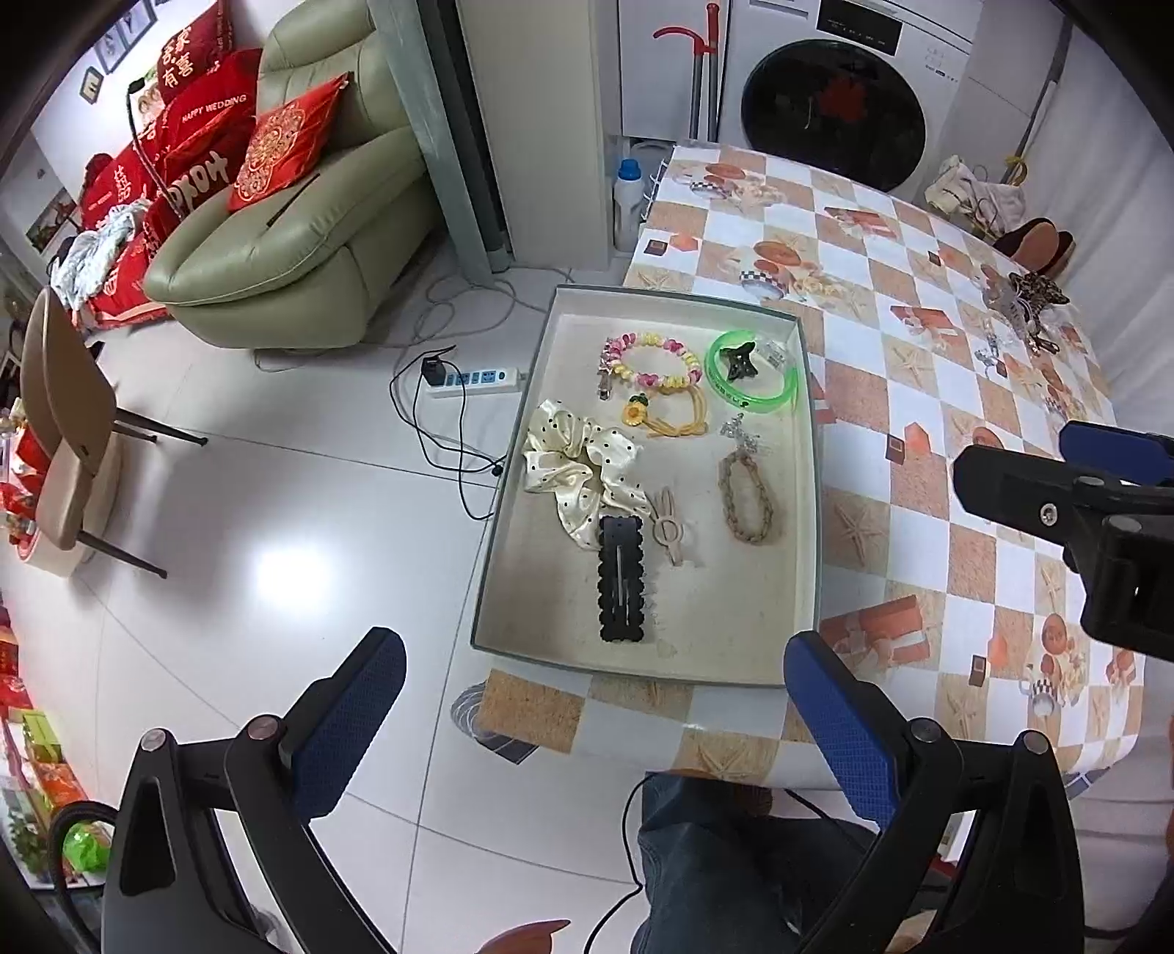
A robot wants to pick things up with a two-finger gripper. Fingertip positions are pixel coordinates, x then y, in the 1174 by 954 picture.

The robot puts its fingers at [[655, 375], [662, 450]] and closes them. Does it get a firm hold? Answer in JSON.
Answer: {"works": true}

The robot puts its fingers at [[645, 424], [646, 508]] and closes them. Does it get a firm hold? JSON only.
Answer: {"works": false, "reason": "finger_hits_object"}

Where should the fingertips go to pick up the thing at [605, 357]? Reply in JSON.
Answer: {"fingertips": [[594, 395], [634, 327]]}

